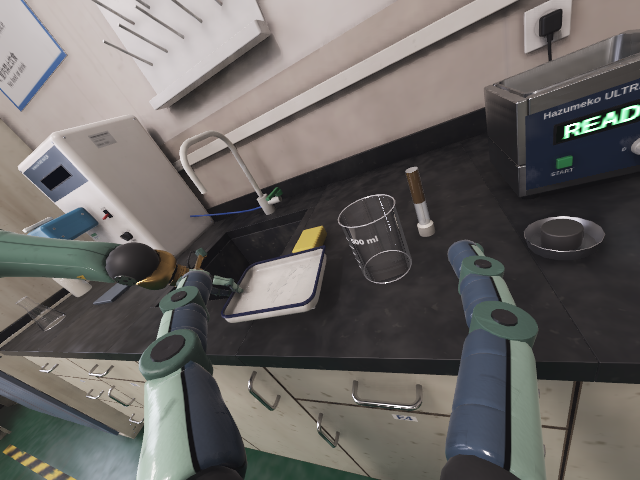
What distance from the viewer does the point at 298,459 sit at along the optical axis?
893mm

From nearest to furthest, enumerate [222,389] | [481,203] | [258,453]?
[481,203] < [222,389] < [258,453]

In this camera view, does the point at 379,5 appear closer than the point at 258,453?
Yes

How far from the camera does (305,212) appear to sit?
33.09 inches

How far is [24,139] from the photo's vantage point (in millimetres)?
1240

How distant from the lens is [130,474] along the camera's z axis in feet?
4.032

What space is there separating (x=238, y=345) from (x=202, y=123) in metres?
0.863

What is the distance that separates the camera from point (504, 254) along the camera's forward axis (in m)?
0.353

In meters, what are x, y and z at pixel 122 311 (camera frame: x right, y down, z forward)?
(-0.632, 0.229, 0.784)

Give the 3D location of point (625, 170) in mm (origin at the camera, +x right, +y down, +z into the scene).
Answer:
(445, -101, 357)

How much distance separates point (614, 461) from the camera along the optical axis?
35.4 centimetres

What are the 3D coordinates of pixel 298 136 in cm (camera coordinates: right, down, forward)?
(-7.7, -36.8, 87.3)

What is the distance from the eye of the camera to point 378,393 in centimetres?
41.5

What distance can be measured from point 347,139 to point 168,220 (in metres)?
0.751

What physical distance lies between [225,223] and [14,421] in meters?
2.814

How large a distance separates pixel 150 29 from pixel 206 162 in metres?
0.432

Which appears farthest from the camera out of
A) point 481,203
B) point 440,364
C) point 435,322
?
point 481,203

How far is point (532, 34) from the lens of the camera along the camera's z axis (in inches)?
22.78

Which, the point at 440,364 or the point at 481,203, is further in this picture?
the point at 481,203

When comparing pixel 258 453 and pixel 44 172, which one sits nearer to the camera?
pixel 44 172

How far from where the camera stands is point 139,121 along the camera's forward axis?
3.102ft

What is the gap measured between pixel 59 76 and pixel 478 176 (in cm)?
154.4

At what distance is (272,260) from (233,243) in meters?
0.572
